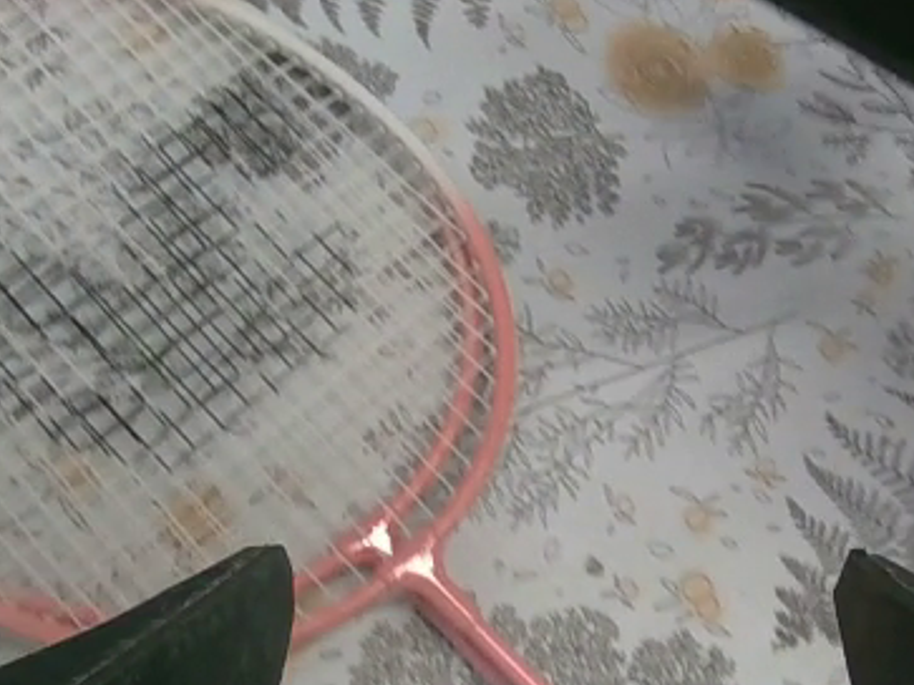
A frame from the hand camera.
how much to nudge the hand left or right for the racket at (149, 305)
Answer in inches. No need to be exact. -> 5 in to the left
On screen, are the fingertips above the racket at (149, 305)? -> no
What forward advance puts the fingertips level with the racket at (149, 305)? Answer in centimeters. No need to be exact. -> 15 cm
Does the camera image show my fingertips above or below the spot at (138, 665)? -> above
